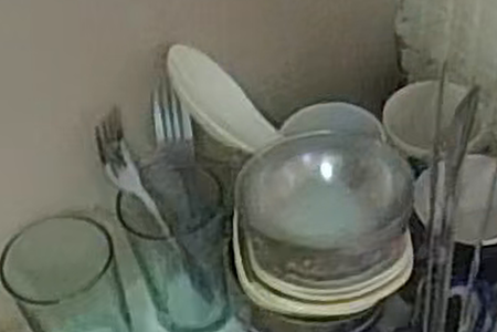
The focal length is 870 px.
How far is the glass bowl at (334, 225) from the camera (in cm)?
56.7
